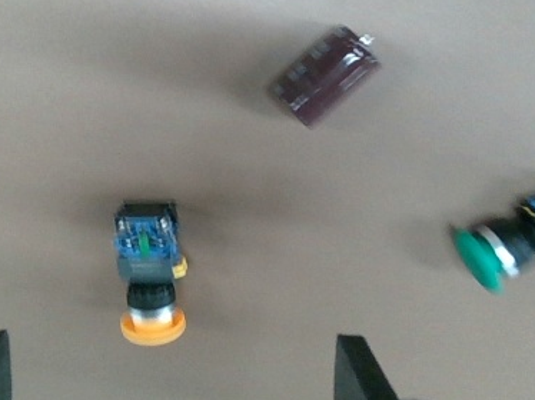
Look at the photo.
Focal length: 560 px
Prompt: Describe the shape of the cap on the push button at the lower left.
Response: Round, like a disc

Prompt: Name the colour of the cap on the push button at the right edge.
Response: The cap is green.

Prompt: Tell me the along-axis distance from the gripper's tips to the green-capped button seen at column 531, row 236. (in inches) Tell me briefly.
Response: Approximately 5.6 inches.

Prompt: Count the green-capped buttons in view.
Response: There is one green-capped button.

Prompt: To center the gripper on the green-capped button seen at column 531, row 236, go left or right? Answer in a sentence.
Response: That's right.

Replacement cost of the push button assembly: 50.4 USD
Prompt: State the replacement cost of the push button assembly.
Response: 50.4 USD

